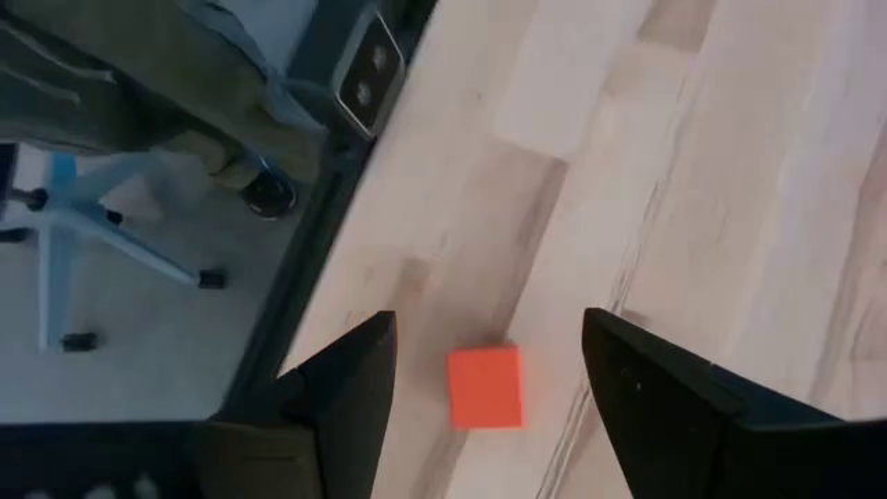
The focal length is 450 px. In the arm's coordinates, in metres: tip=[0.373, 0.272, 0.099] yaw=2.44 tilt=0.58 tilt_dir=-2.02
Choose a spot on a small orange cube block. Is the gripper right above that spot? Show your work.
Small orange cube block: at (481, 368)
Where the gripper would land: (511, 333)
Gap right in the image ≈ -0.012 m
Gap up in the image ≈ -0.014 m
Image right, in the arm's axes = (cos(yaw), sin(yaw)) = (cos(2.44), sin(2.44)) = (-0.764, 0.645)
Image up, in the arm's axes = (-sin(yaw), cos(yaw)) = (-0.645, -0.764)
Move = gap right × image right + gap up × image up = -0.012 × (-0.764, 0.645) + (-0.014) × (-0.645, -0.764) = (0.018, 0.003) m
Target = tip + move = (0.373, 0.272) + (0.018, 0.003) = (0.391, 0.275) m
Length of the move = √(0.018² + 0.003²) = 0.018 m
Lined up (within 0.02 m)? 0.018 < 0.02, so yes
